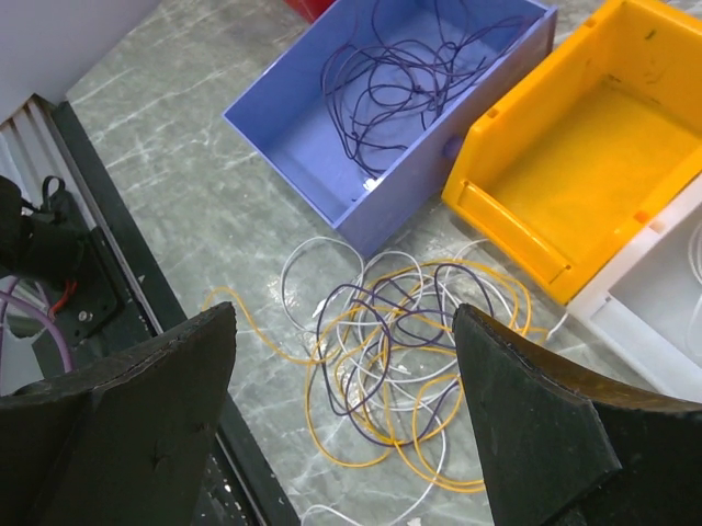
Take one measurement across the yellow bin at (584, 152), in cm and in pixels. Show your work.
True size ~ 12.0 cm
Edges: (533, 71), (665, 204)
Size in the image = sqrt((665 - 533)**2 + (204 - 71)**2) = 187 px
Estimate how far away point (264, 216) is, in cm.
42.2
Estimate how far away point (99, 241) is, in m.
0.48
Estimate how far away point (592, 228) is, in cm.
32.0
